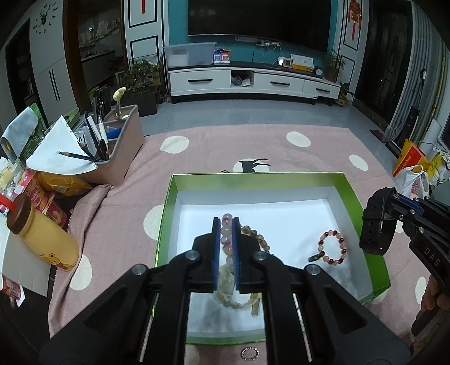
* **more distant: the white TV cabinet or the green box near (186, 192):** the white TV cabinet
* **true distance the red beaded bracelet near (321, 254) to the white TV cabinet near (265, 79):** 1.777 m
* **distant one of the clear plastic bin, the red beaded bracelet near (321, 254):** the clear plastic bin
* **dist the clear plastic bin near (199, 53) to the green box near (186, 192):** 1.604 m
